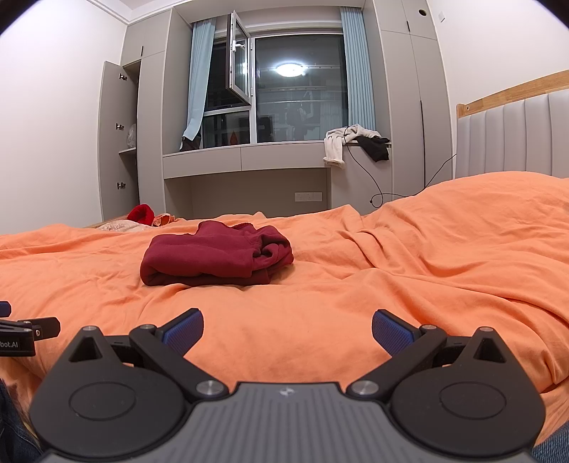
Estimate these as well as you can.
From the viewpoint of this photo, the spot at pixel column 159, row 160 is 1.97 m away.
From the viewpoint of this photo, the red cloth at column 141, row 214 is 1.41 m away.
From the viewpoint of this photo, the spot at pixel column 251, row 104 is 2.43 m away.
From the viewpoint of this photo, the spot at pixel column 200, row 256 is 0.37 m away.
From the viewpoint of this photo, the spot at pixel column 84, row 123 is 1.52 m away.
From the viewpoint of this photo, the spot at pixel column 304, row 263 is 0.47 m away.
